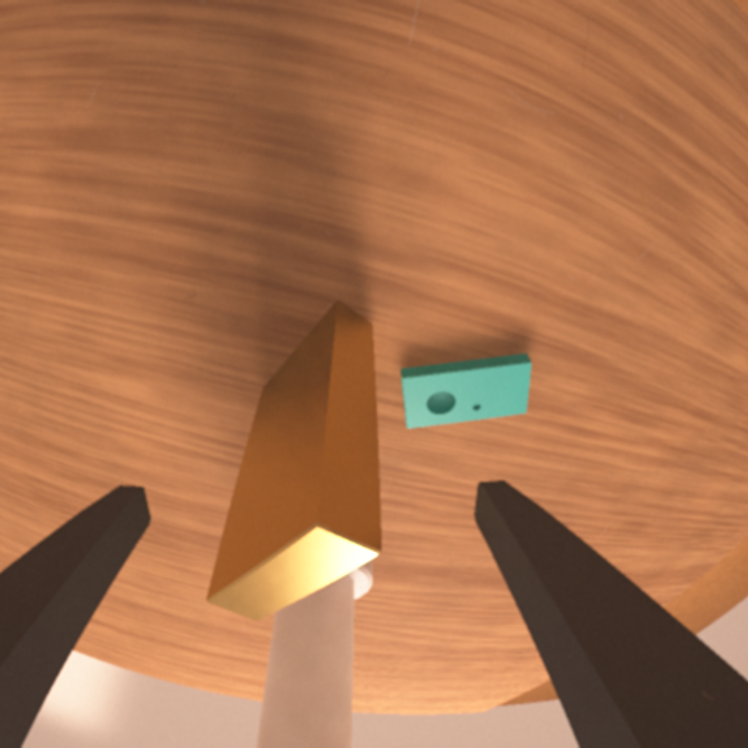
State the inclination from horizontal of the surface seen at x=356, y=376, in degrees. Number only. 90
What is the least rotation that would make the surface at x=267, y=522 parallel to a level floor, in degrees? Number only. 90
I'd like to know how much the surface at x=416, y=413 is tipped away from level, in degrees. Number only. 0
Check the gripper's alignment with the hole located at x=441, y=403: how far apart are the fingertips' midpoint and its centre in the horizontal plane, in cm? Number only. 7
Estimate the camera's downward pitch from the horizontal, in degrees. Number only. 55
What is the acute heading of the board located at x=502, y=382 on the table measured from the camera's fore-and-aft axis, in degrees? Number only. 85
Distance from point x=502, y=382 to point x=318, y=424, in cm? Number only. 13
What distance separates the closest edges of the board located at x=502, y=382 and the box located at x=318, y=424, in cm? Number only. 3
